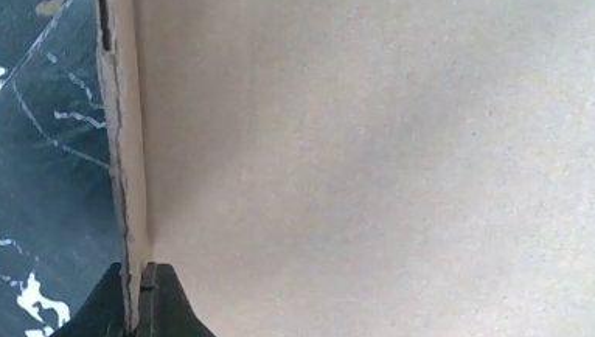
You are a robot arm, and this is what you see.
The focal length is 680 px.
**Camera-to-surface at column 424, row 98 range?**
Roughly 169 millimeters

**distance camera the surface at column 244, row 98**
Roughly 162 millimeters

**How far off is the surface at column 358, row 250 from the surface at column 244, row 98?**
Roughly 51 millimeters

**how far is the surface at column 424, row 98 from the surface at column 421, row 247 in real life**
Roughly 40 millimeters

